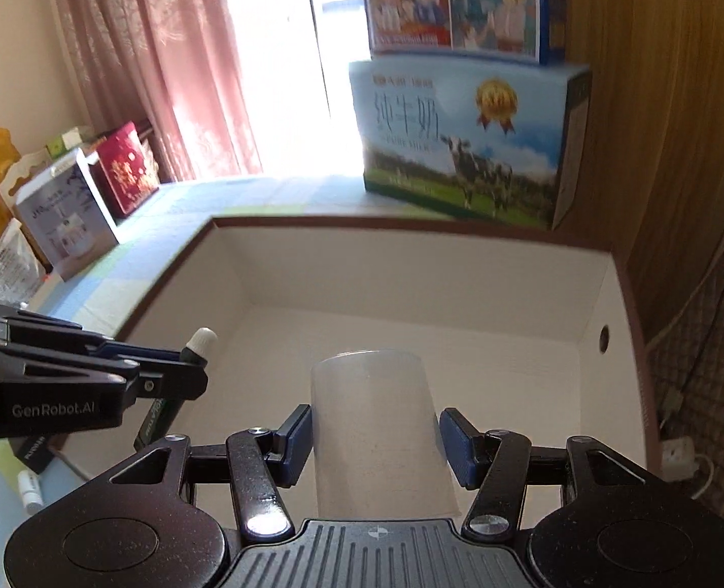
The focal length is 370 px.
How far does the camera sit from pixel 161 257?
20.69 inches

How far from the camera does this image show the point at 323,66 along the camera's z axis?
1422 millimetres

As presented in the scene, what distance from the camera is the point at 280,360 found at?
0.346 m

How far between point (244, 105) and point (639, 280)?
4.810 feet

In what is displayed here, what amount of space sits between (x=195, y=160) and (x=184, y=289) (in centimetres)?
158.6

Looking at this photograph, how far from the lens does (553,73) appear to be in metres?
0.285

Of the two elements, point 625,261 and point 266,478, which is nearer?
point 266,478

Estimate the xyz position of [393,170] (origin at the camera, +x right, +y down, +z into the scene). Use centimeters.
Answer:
(4.2, -16.6, 49.1)

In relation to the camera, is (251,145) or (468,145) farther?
(251,145)

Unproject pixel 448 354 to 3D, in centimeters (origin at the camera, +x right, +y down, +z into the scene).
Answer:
(7.5, 5.2, 32.2)

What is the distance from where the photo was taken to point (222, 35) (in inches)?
45.19

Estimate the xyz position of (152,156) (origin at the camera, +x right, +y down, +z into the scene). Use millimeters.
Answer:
(-973, -656, 1498)

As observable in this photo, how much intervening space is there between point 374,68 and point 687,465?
685 mm

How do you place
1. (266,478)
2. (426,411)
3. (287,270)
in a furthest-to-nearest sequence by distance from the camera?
1. (287,270)
2. (426,411)
3. (266,478)

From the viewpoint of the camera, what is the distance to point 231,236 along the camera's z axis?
1.109 feet

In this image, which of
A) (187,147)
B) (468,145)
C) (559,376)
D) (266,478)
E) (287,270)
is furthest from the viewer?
(187,147)

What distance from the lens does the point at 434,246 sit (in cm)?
28.1

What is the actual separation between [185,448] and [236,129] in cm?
165.7

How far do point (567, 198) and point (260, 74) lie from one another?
1367 mm

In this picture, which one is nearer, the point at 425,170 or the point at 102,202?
the point at 425,170

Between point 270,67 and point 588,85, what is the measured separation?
4.497 feet

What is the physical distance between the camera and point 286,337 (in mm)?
365

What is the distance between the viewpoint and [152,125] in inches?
56.63
